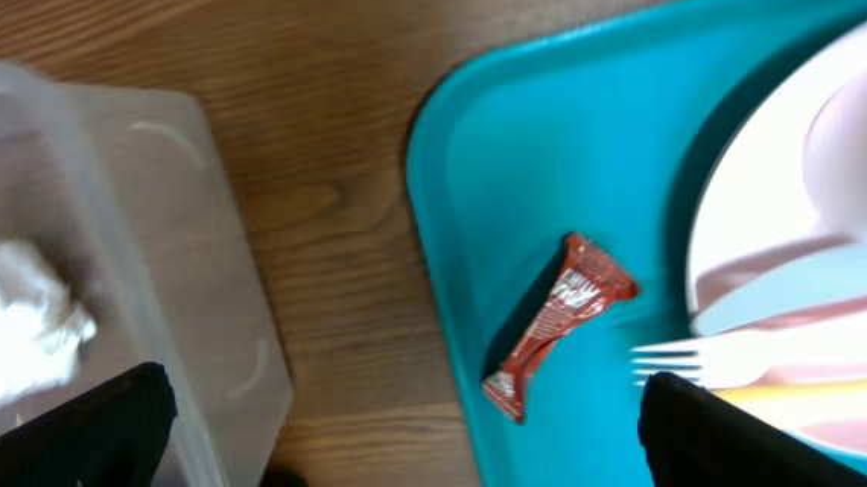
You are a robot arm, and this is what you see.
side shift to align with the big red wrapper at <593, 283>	Right by 8cm.
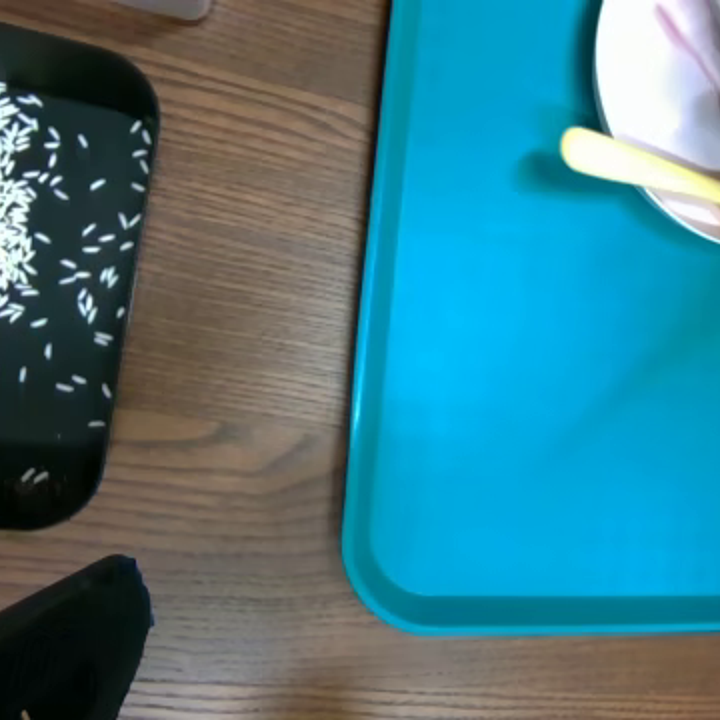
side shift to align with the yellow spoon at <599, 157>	Right by 7cm.
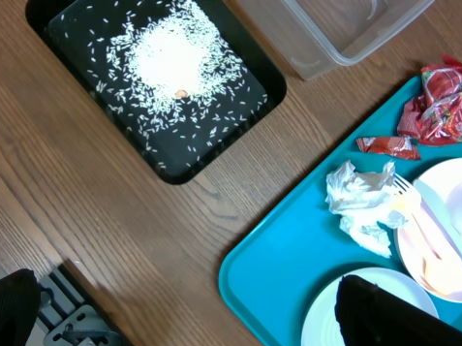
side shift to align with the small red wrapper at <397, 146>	Right by 26cm.
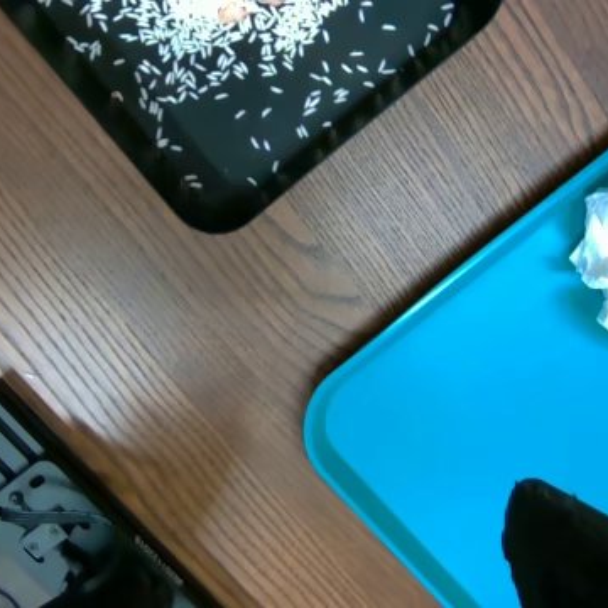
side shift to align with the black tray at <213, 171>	Left by 2cm.
